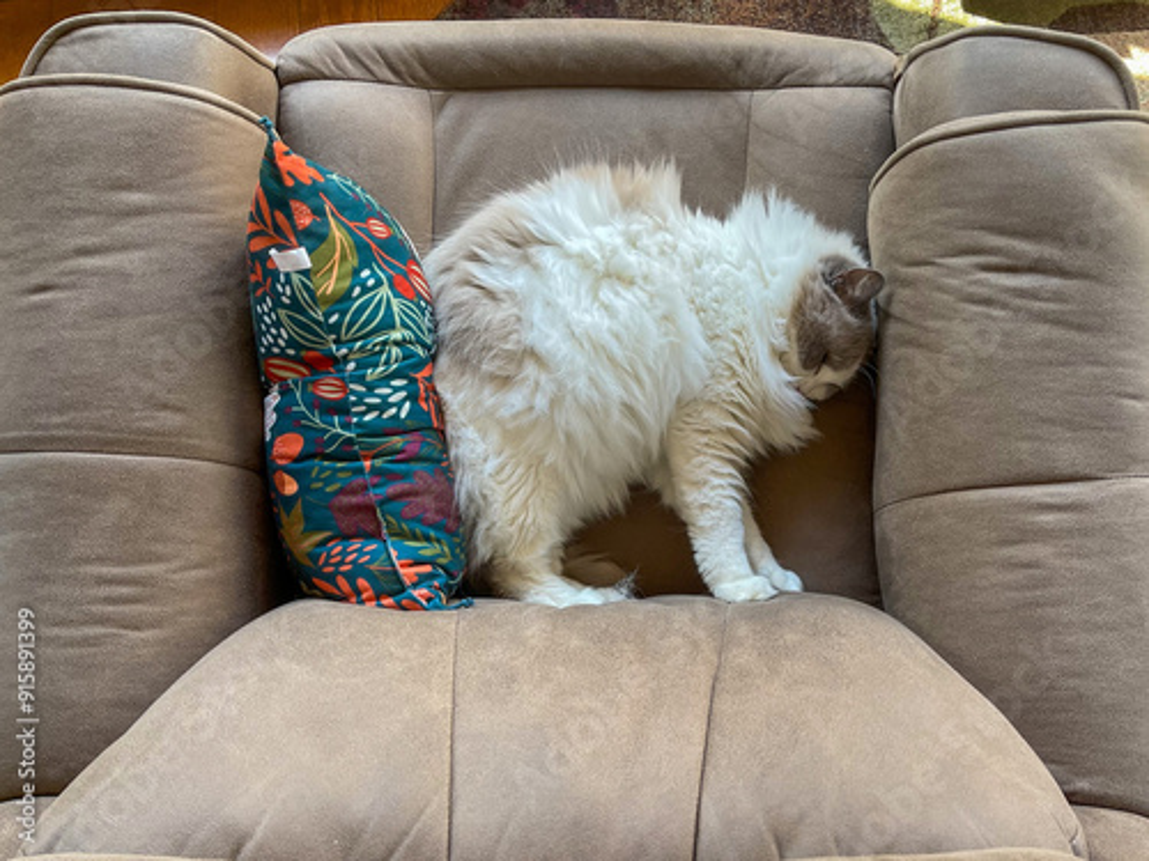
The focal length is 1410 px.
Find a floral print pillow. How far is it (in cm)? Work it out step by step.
Position in the image: (350, 391)
Opposite edges: (267, 120), (391, 607)
Size in pixels = √((391 − 267)² + (607 − 120)²) = 503 px
Physical size ≈ 40.6 cm
Depth = focal length × physical size ÷ size in pixels = 1410 × 40.6 ÷ 503 = 113.8 cm
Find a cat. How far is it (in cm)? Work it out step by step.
Position in the image: (633, 366)
Opposite edges: (458, 481), (849, 237)
Size in pixels = √((849 − 458)² + (481 − 237)²) = 461 px
Physical size ≈ 39.3 cm
Depth = focal length × physical size ÷ size in pixels = 1410 × 39.3 ÷ 461 = 120.2 cm
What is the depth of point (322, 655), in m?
1.05
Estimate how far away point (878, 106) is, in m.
1.29
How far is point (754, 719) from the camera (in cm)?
101.4
